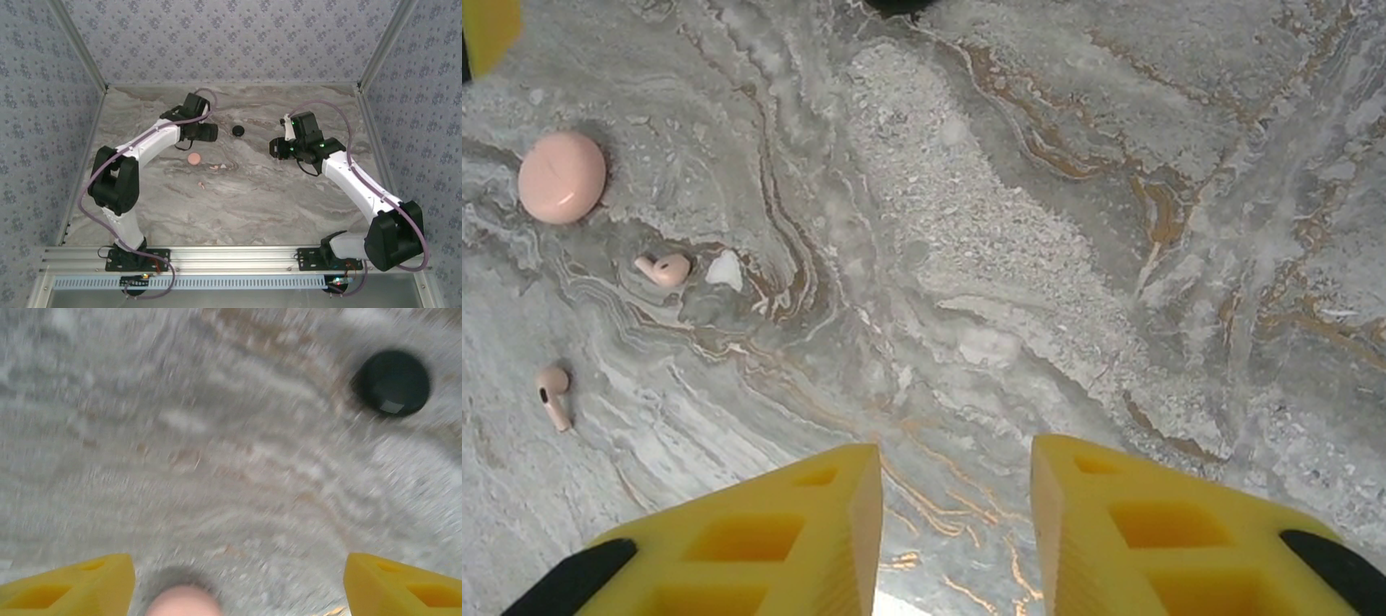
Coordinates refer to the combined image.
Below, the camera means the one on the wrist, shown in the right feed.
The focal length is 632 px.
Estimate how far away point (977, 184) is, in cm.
26.5
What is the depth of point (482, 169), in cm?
37.0
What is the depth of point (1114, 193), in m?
0.246
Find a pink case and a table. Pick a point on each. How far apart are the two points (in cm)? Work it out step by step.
Pink case: at (562, 174), depth ≈ 32.0 cm
Table: at (1158, 165), depth ≈ 24.3 cm
Offset in the image plane ≈ 27.9 cm
Depth offset = 32.0 - 24.3 = 7.7 cm
Straight-line distance = sqrt(offset in the image plane^2 + depth offset^2) = sqrt(27.9^2 + 7.7^2) = 28.9 cm
